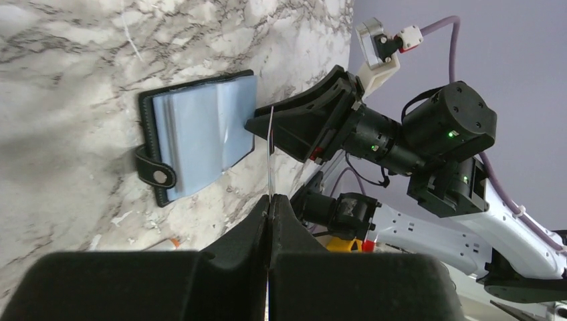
[request] If you measured straight from the spot at pixel (x=213, y=95) to the spot at pixel (x=486, y=75) with a ruler, what would you get (millimetres)? Reply in plain English.
[reply] Measured point to point, the spot at pixel (x=213, y=95) and the spot at pixel (x=486, y=75) are 615mm apart.
[request] Looking at this photo, is the spot at pixel (x=533, y=273) or the spot at pixel (x=61, y=91) farther from where the picture was taken? Reply in plain English.
[reply] Between the spot at pixel (x=61, y=91) and the spot at pixel (x=533, y=273), the one that lies farther from the camera is the spot at pixel (x=533, y=273).
[request] What's the as-the-crow-flies distance from the spot at pixel (x=485, y=246) to the spot at pixel (x=17, y=97) (millimetres)? Reply in plain English.
[reply] The segment joining the spot at pixel (x=485, y=246) and the spot at pixel (x=17, y=97) has a length of 597mm.
[request] Work out how far the spot at pixel (x=213, y=95) is from the camera's viewpoint. Measure in millimetres. Reply in plain English.
[reply] The spot at pixel (x=213, y=95) lies at roughly 277mm from the camera.
[request] What's the straight distance from the spot at pixel (x=533, y=273) over to the spot at pixel (x=206, y=152) (millimetres)? Reply in plain English.
[reply] The estimated distance from the spot at pixel (x=206, y=152) to the spot at pixel (x=533, y=273) is 475mm.
